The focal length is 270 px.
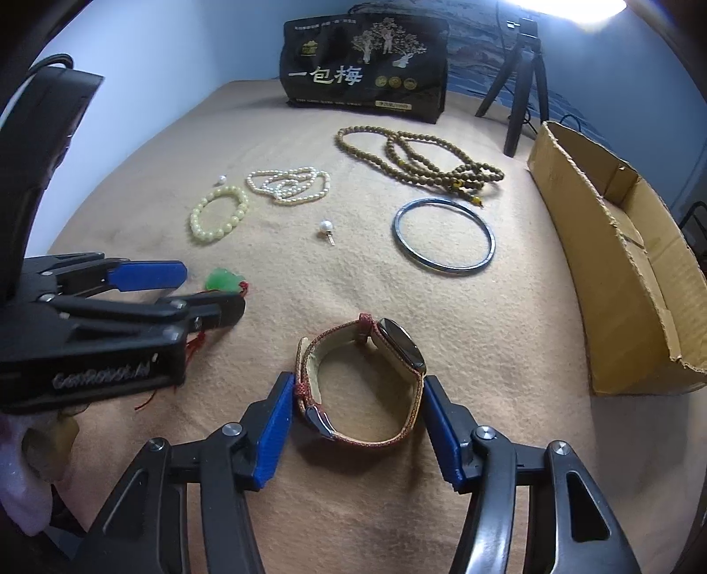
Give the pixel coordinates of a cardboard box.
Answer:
(619, 247)

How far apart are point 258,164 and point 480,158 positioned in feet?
0.753

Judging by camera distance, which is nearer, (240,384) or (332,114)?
(240,384)

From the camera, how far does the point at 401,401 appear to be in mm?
121

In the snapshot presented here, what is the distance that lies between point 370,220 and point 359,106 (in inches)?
9.56

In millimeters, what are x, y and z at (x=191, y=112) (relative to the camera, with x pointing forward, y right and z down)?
(386, -349, -413)

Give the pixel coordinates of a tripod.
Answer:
(522, 80)

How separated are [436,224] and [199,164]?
10.72 inches

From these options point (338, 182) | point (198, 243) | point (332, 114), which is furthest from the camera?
point (332, 114)

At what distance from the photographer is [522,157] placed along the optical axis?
25.2 centimetres

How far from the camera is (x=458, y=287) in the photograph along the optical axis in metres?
0.152

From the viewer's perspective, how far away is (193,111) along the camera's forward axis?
388 millimetres

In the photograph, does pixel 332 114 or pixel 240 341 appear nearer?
pixel 240 341

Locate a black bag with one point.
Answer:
(367, 66)

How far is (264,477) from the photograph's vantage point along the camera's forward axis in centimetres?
6.5

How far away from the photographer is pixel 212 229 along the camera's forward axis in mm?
185

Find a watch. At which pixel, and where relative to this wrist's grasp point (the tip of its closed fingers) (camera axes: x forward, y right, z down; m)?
(363, 380), offset (-0.002, 0.003, -0.001)

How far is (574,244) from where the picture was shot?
0.147 m

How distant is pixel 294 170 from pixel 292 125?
0.415ft

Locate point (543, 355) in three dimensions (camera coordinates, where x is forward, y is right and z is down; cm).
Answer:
(12.8, 10.8, 2.8)

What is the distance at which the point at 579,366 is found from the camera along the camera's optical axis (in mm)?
122
